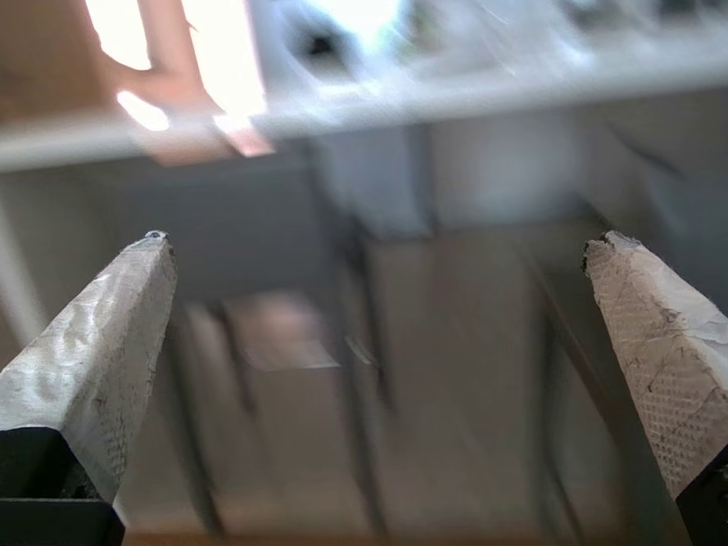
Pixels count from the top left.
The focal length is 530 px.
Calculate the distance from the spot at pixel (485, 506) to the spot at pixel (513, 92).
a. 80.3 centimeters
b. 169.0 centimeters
a.

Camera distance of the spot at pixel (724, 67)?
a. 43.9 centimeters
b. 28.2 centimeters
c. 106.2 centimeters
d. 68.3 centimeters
d.

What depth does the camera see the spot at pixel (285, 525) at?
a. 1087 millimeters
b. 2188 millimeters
a.

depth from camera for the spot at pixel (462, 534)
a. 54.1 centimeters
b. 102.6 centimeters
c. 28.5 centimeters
b.

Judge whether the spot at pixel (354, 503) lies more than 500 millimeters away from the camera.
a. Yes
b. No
a.

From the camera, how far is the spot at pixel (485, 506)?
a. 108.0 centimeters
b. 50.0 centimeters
a.

